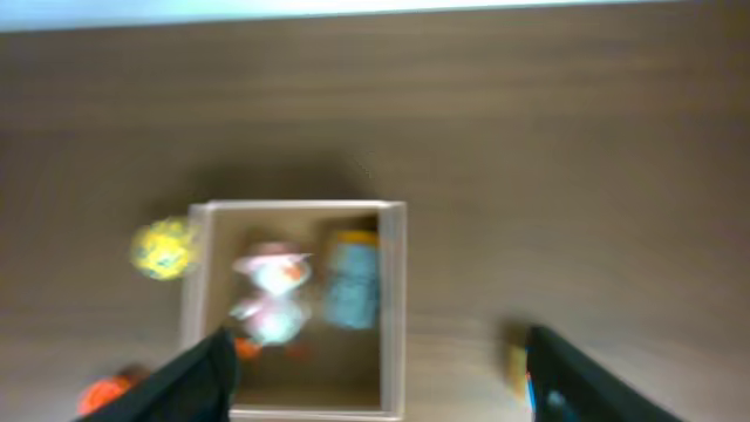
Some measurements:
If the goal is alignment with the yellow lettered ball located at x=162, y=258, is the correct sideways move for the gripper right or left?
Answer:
left
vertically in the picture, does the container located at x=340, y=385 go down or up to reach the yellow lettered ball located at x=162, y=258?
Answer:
up
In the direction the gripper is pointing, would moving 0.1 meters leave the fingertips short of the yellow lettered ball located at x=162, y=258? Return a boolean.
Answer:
true
